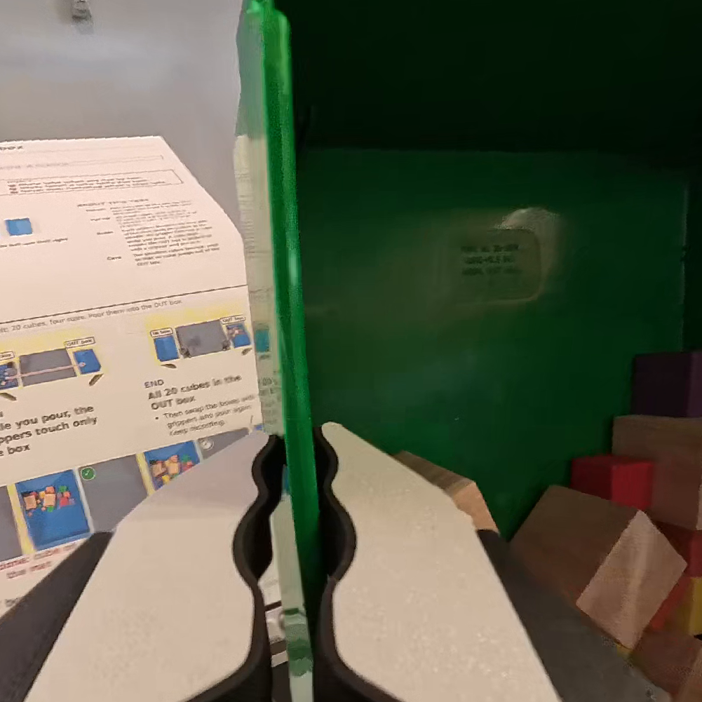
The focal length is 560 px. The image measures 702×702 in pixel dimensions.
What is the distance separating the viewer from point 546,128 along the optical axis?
0.23 metres

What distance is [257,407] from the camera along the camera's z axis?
33.2 centimetres

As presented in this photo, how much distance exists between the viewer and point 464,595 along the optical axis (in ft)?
0.26

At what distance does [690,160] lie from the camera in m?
0.26

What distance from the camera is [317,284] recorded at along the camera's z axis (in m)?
0.20

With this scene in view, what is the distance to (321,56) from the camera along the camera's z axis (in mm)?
177

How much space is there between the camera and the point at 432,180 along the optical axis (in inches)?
8.68

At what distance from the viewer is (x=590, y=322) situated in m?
0.24

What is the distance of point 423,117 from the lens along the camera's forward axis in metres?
0.21
